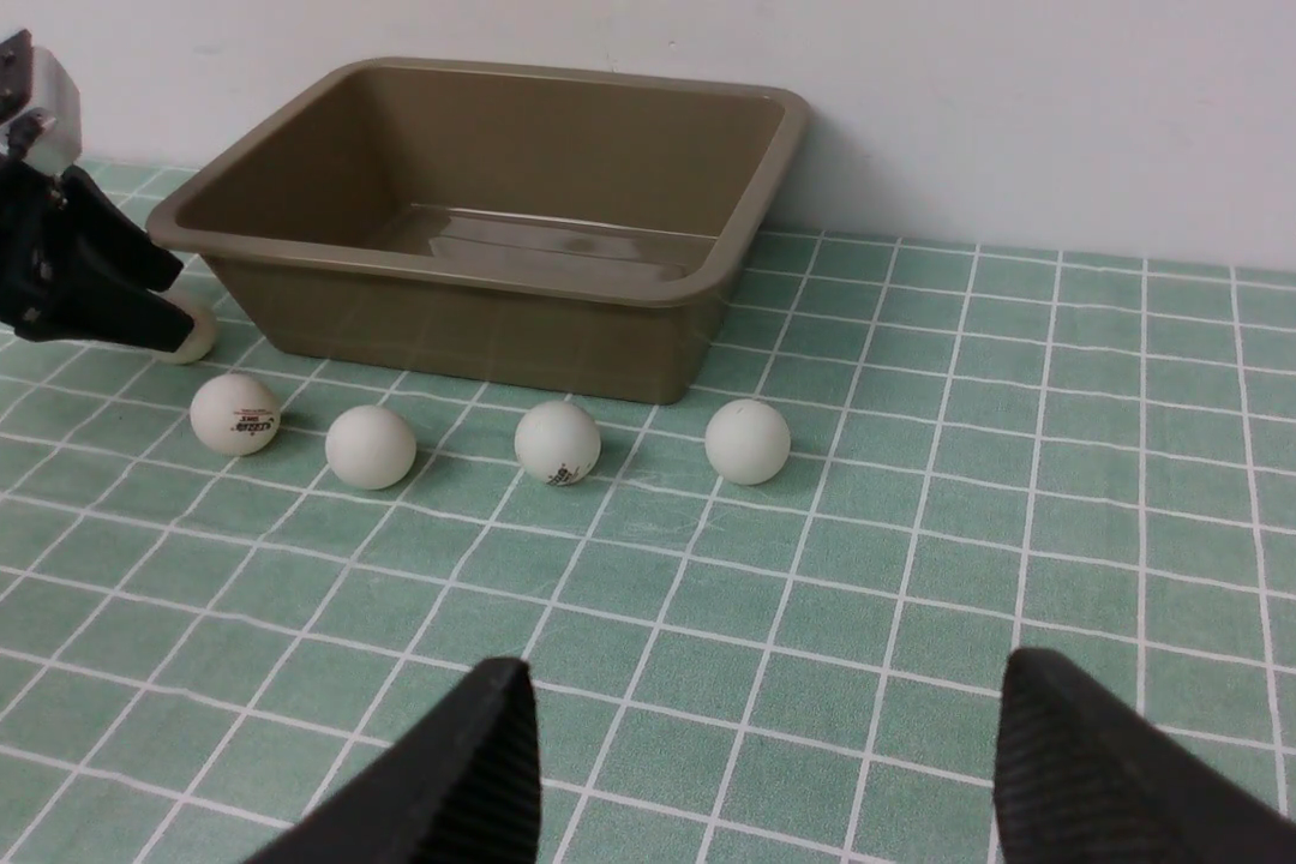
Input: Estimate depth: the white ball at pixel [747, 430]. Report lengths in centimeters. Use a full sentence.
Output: From where the picture was taken, the white ball at pixel [747, 430] is about 49.6 centimeters away.
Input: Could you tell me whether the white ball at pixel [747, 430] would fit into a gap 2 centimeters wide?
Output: No.
